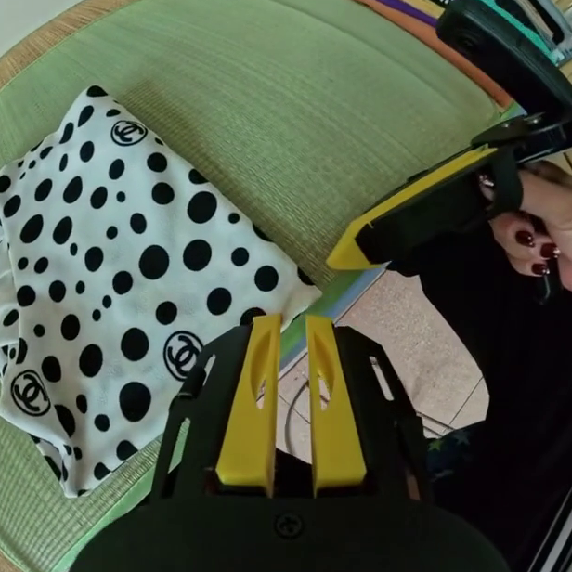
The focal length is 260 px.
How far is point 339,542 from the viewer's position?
0.116 ft

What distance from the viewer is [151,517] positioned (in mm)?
38

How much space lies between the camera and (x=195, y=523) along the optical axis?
39 millimetres

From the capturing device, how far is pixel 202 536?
3.6 centimetres

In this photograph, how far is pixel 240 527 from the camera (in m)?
0.039

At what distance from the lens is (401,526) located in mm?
37

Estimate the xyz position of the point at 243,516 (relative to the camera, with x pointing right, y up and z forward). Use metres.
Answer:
(-0.010, -0.049, 0.041)

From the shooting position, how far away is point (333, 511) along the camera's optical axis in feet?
0.138

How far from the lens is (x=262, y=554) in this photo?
1.32 inches

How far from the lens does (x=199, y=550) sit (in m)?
0.034
